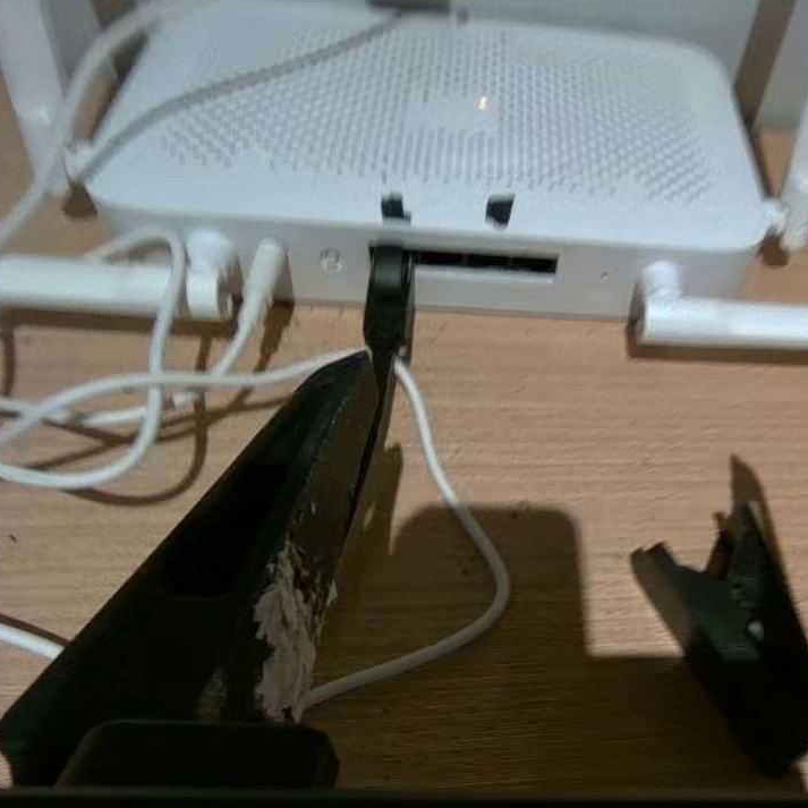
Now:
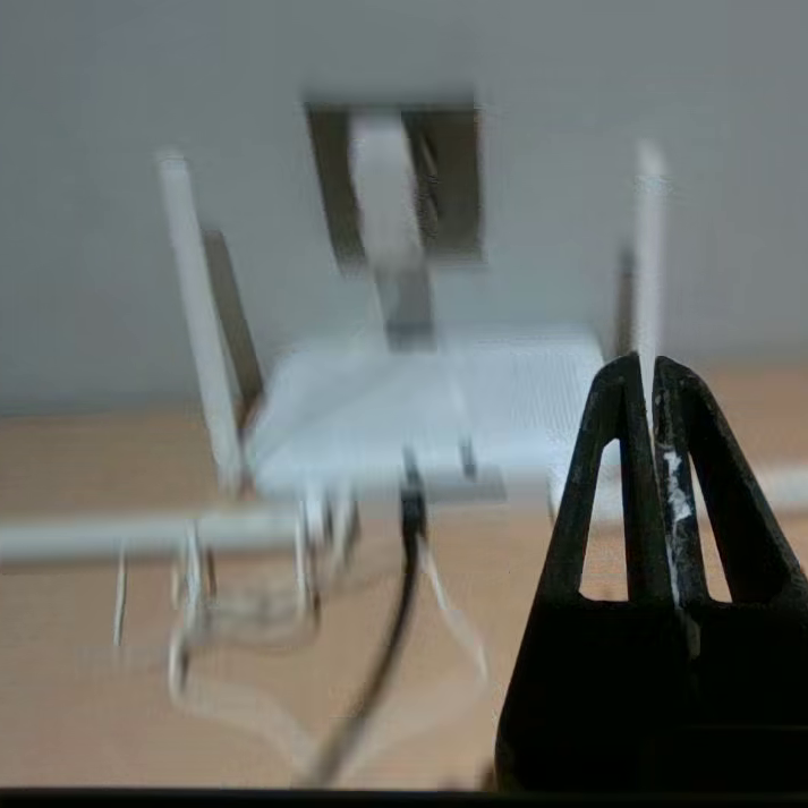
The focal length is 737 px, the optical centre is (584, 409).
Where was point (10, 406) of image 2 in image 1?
out of view
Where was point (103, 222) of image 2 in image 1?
out of view
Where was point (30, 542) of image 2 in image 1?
out of view
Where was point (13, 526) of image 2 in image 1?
out of view
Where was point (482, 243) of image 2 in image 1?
out of view
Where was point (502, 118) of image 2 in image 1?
out of view
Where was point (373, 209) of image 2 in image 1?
out of view
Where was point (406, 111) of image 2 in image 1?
out of view
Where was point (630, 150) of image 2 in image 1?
out of view
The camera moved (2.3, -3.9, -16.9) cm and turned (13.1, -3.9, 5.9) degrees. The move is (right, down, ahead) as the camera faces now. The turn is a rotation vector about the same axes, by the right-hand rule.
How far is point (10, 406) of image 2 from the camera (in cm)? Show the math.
In image 1: out of view, so can't triangulate
Estimated depth ≈ 50.0 cm
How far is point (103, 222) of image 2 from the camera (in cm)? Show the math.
In image 1: out of view, so can't triangulate
Estimated depth ≈ 43.3 cm
